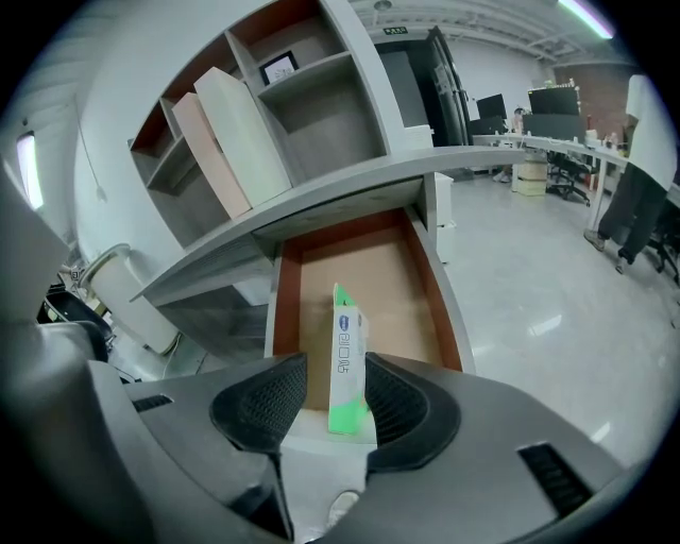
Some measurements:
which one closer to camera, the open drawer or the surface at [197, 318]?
open drawer
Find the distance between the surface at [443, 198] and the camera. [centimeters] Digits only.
69.8
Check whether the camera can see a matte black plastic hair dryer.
nope
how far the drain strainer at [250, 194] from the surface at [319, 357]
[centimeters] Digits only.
can't see any drain strainer
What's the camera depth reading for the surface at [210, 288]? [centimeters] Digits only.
27.2
